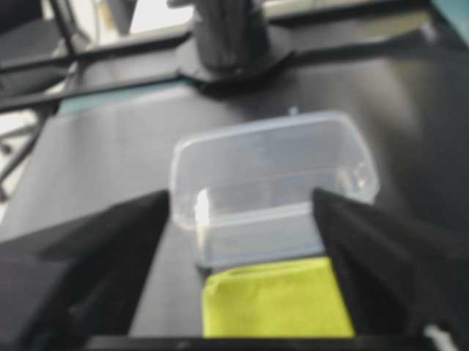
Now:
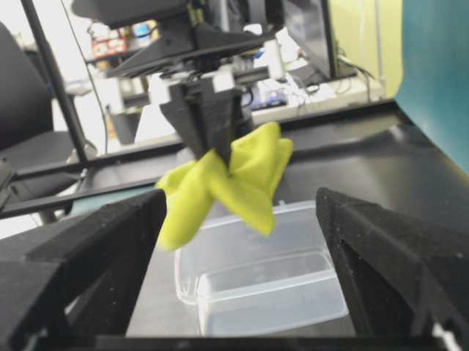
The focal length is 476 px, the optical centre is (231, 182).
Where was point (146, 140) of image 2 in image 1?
[140, 32]
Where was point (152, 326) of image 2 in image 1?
hidden
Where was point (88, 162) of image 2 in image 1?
[77, 56]
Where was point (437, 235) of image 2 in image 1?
on the gripper
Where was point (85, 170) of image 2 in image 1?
[74, 64]
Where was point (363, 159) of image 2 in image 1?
[388, 63]
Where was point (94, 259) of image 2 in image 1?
on the gripper
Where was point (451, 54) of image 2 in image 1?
out of view
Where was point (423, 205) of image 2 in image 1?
[454, 119]
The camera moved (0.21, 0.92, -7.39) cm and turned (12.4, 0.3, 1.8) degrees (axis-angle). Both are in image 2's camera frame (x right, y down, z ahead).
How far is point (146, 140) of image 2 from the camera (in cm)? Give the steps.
In image 1: (140, 32)
Lens distortion: small
Without the rotation = (140, 32) rotated by (-12.4, -0.3, -1.8) degrees = (138, 142)
Disparity in x = 138 − 146 = -8 px, too small to triangulate
Depth ≈ 112.1 cm
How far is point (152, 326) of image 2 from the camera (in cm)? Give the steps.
In image 1: hidden, so can't triangulate
Depth ≈ 56.6 cm
